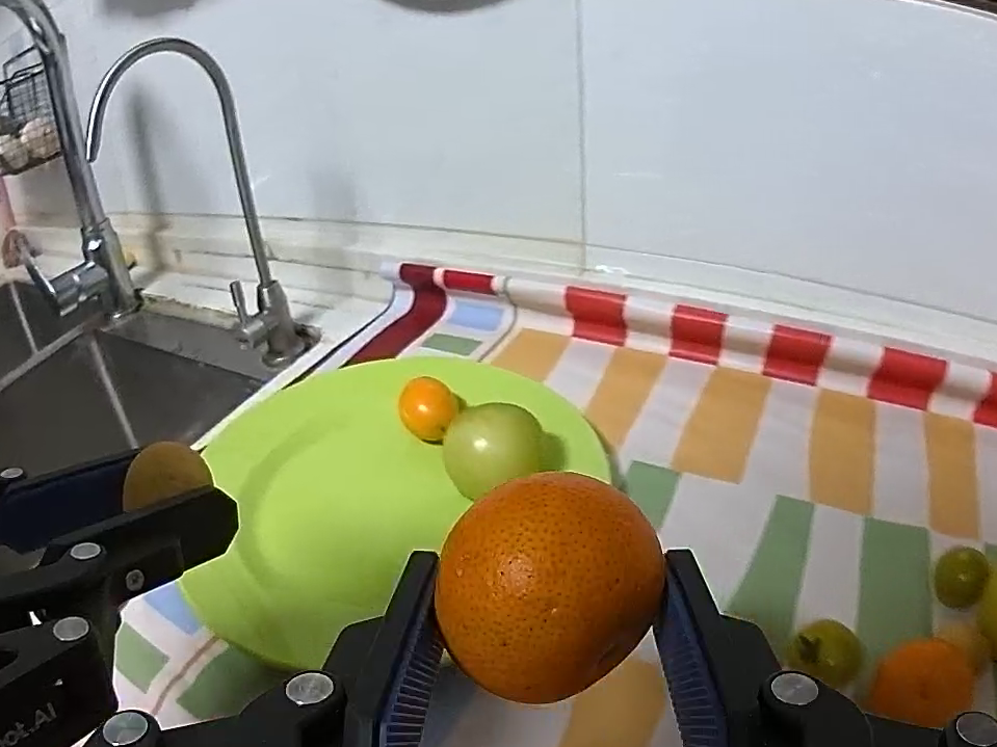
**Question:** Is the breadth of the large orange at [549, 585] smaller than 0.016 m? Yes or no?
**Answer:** no

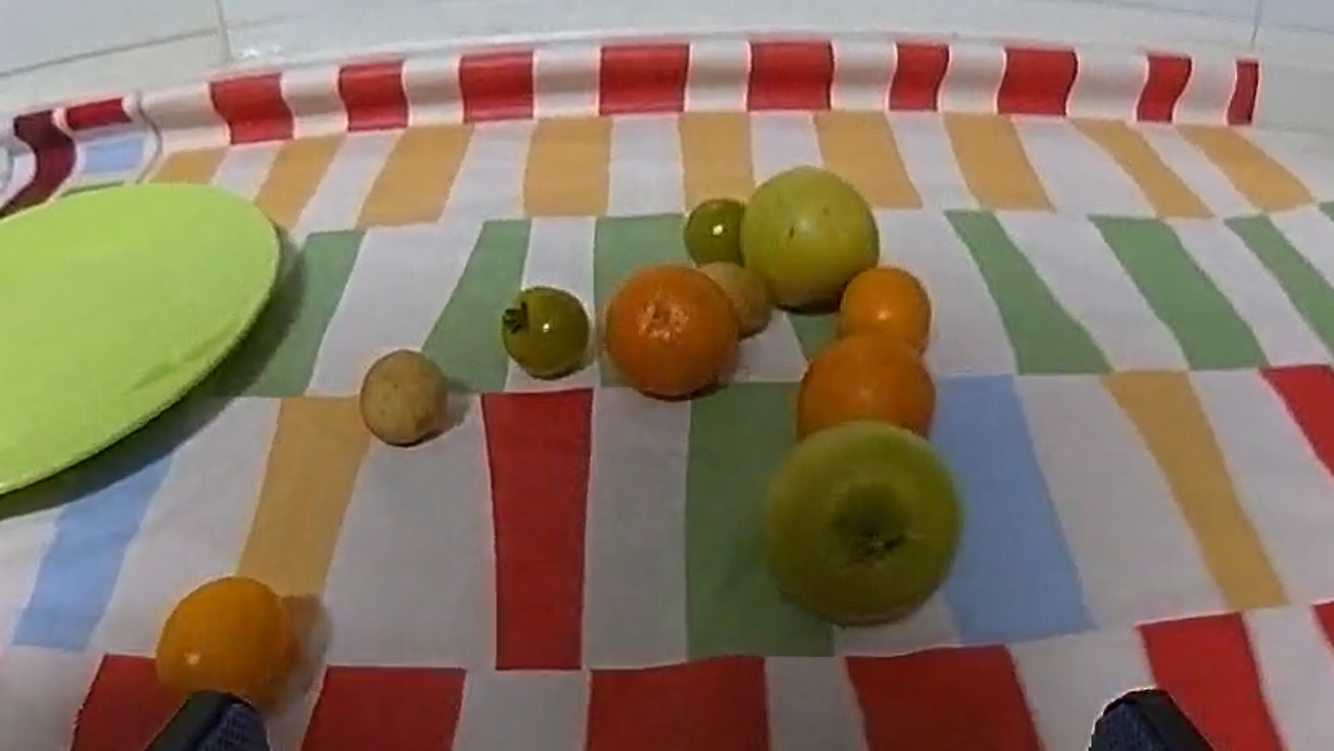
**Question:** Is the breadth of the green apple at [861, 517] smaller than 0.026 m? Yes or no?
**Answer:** no

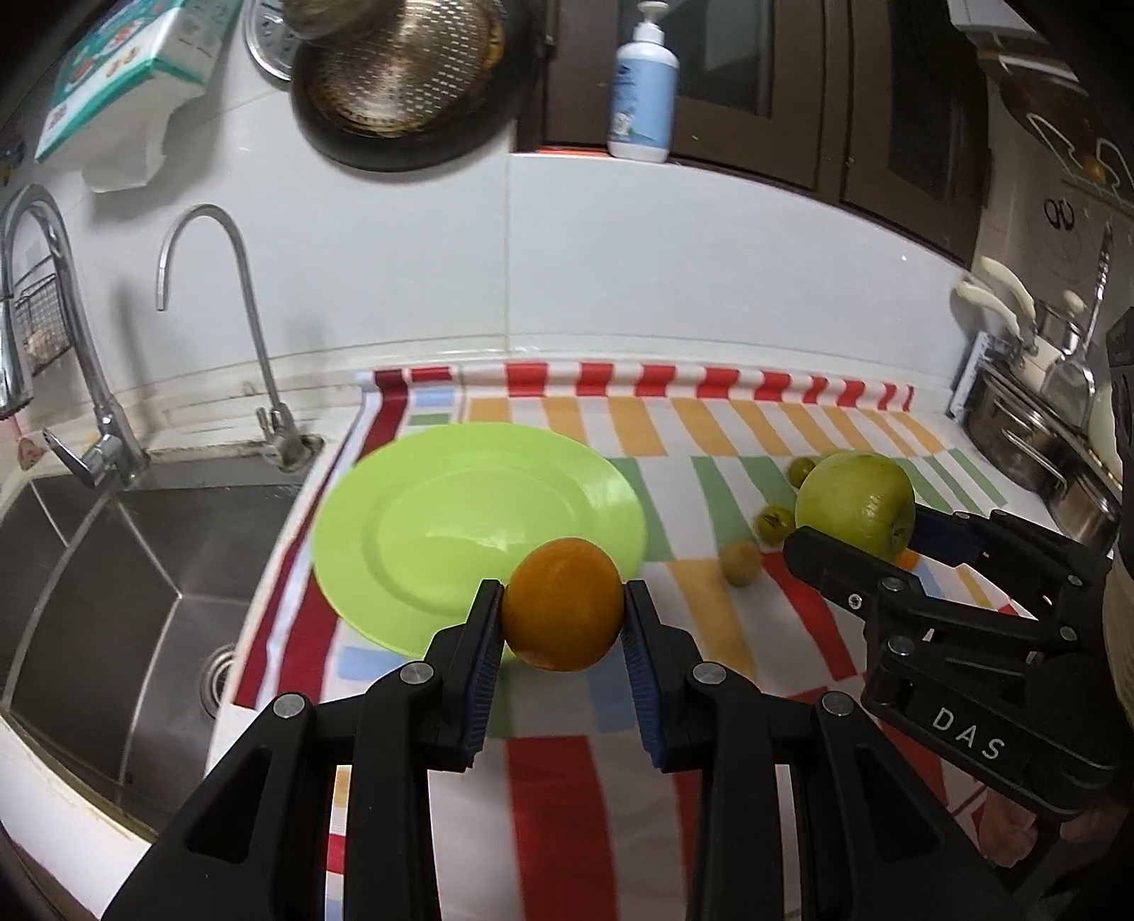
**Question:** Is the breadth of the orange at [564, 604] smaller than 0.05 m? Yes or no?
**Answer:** yes

